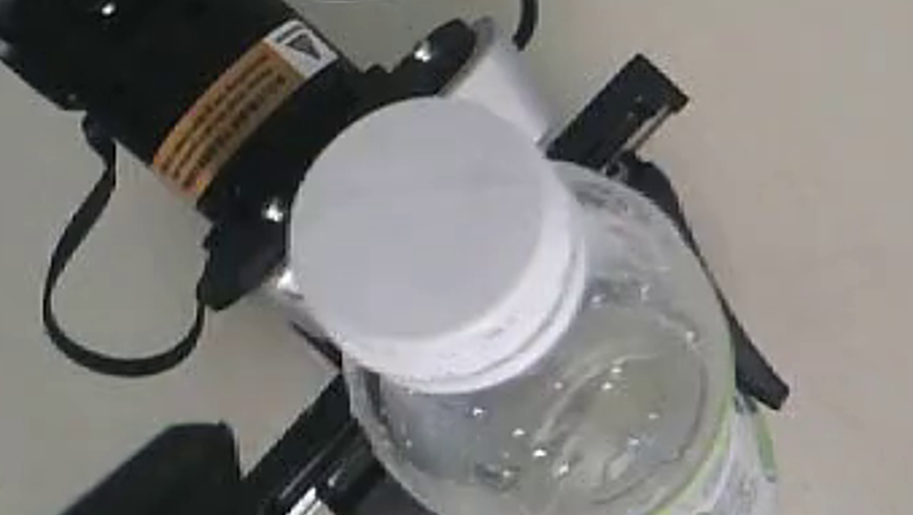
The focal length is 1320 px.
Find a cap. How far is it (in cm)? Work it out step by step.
Pixel: (437, 233)
Edge pixels: (333, 140), (540, 348)
Apparent size = √((540 - 333)² + (348 - 140)²) = 293 px
Real size ≈ 4.2 cm
Distance = focal length · real size / apparent size = 1320 · 4.2 / 293 = 18.9 cm
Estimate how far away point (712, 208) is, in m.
0.43
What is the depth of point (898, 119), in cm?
42.8
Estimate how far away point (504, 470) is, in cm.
22.5
